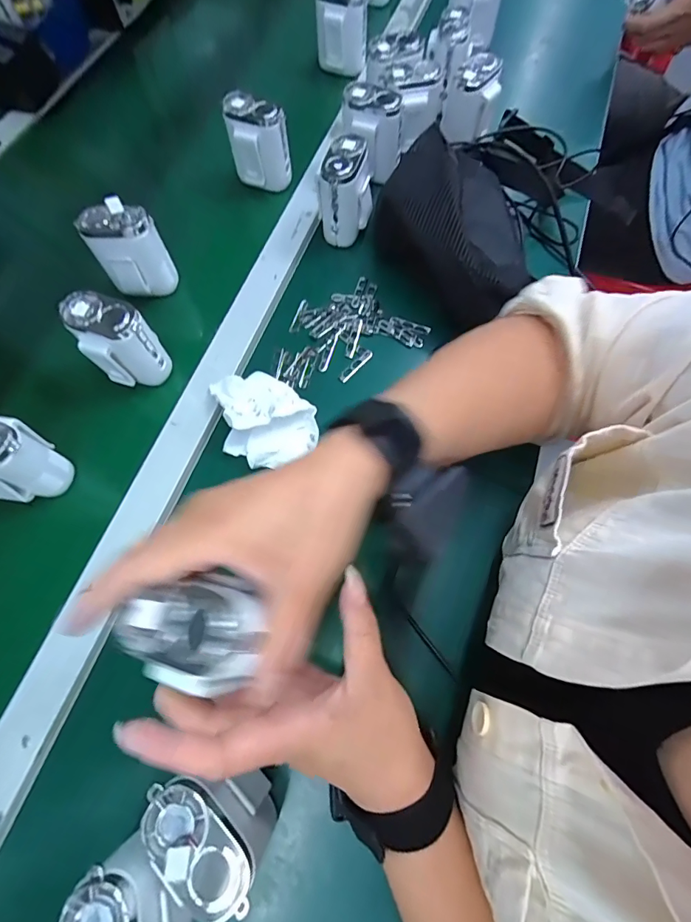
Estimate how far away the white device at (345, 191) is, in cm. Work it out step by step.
Edge pixels: (339, 134), (349, 247)
Physical size ≈ 12.2 cm
Apparent size = √((349 − 339)² + (247 − 134)²) = 113 px
Focal length ≈ 430 px
Depth = focal length × physical size / apparent size = 430 × 12.2 / 113 = 46.4 cm
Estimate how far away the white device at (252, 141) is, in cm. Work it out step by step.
Edge pixels: (249, 93), (262, 190)
Physical size ≈ 11.3 cm
Apparent size = √((262 − 249)² + (190 − 93)²) = 98 px
Depth = focal length × physical size / apparent size = 430 × 11.3 / 98 = 49.6 cm
